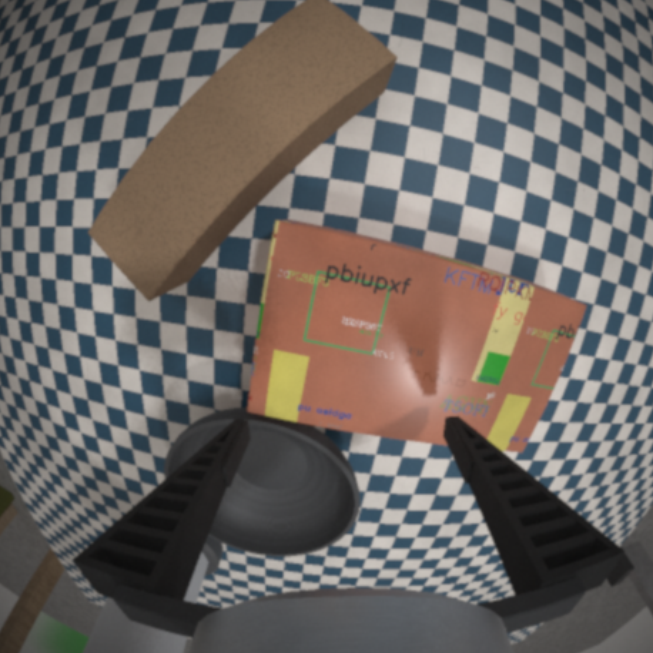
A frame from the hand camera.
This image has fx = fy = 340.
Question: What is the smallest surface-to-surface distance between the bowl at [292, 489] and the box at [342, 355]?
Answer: 0.005 m

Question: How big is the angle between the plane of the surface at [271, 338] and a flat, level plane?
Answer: 0 degrees

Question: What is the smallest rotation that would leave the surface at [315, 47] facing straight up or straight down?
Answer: 0 degrees

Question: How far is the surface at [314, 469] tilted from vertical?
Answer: 64 degrees

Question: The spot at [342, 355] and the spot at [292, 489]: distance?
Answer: 0.136 m

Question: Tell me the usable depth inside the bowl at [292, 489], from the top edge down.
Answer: 0.038 m

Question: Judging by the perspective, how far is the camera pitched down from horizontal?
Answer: 72 degrees

